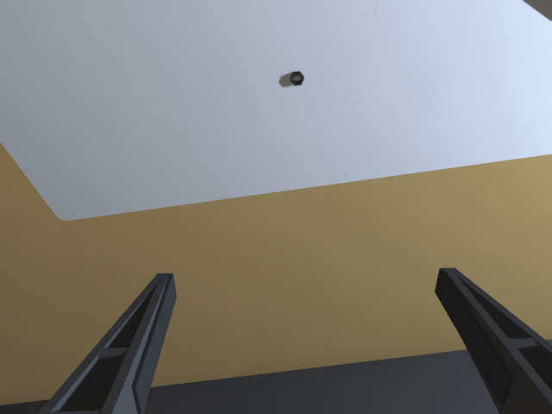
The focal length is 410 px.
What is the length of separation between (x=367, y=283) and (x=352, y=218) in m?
0.12

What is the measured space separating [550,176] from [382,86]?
0.21 m

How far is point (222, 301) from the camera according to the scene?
1.796 ft

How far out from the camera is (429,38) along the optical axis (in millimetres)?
312

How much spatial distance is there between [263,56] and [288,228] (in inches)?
7.64

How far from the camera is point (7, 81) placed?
0.33 m

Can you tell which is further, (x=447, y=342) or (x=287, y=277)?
(x=447, y=342)

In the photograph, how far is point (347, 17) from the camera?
11.81 inches

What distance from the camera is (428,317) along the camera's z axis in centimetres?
58.6

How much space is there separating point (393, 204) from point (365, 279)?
128mm

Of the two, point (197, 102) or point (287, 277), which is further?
point (287, 277)

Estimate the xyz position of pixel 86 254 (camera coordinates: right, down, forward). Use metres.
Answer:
(-0.217, 0.054, 0.476)

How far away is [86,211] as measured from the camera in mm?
429

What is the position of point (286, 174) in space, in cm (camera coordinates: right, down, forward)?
(1.0, -3.1, 40.0)

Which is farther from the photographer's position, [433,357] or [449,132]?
[433,357]

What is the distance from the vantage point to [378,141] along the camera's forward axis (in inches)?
14.79

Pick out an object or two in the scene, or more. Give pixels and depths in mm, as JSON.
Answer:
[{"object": "nut", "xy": [297, 82], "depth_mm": 332}]

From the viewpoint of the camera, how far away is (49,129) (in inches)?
14.18
